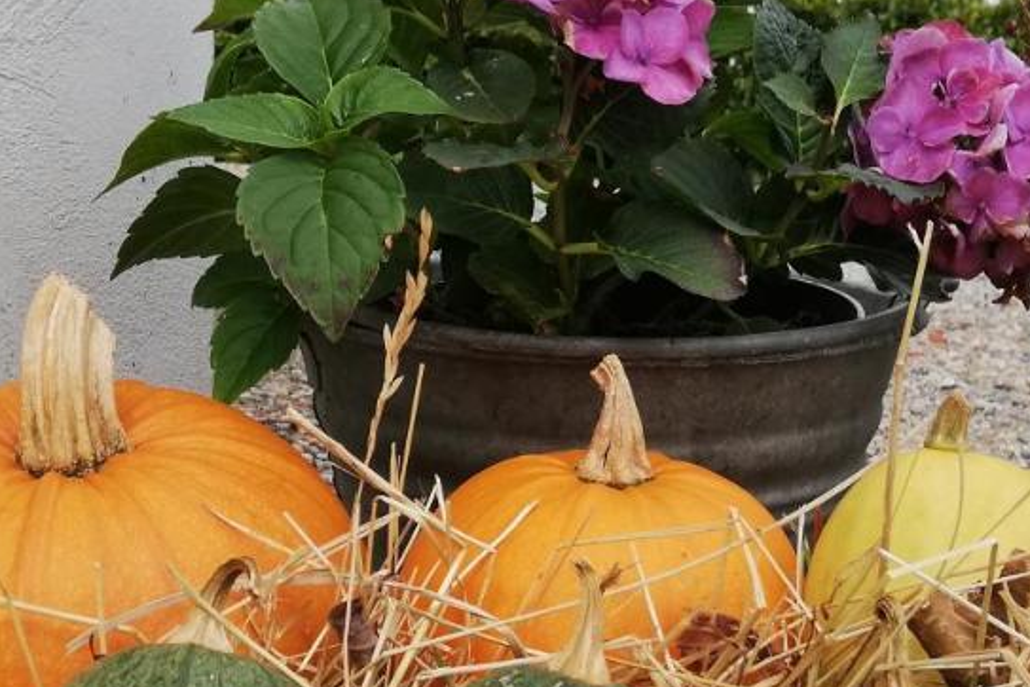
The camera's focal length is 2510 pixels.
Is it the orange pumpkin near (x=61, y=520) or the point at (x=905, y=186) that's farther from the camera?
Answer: point at (x=905, y=186)
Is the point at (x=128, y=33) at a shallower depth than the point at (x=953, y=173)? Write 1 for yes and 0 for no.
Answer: 0
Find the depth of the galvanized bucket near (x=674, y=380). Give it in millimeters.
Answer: 1133
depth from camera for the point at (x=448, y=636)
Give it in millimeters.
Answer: 955
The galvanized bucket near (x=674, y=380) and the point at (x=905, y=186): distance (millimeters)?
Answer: 137
